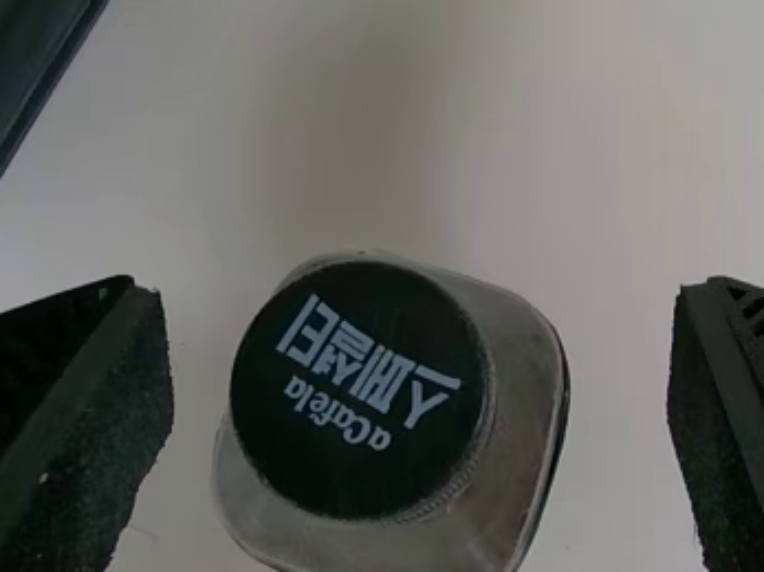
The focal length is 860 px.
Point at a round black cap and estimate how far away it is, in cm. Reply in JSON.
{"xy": [357, 386], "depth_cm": 12.0}
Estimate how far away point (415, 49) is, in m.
0.32
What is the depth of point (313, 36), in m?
0.32
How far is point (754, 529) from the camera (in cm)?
8.3
